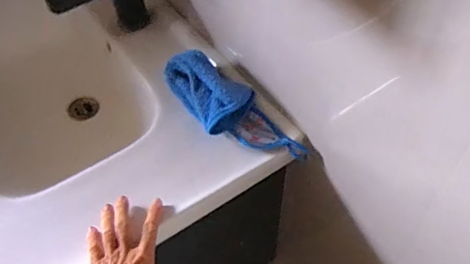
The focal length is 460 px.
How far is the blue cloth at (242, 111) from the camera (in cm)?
68.2
